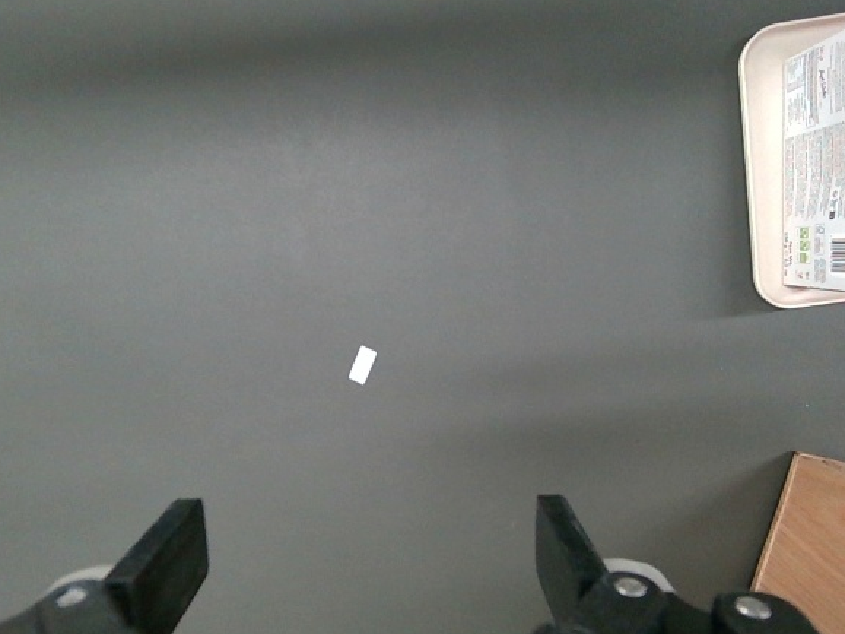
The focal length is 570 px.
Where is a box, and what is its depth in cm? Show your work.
Position in the image: (828, 78)
Endpoints: (827, 40), (827, 288)
Size in pixels = 288 − 40 = 248 px
Actual size ≈ 20.3 cm
Distance from the camera = focal length × actual size ÷ size in pixels = 570 × 20.3 ÷ 248 = 46.7 cm
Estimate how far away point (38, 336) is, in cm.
58.1
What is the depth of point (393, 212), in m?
0.554
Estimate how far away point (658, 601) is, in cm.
9.3
